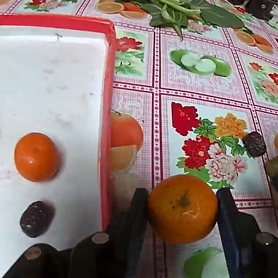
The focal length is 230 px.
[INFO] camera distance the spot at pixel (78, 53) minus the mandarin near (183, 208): 0.156 meters
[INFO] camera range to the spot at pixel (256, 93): 0.276 meters
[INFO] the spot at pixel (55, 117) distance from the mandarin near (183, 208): 0.152 meters
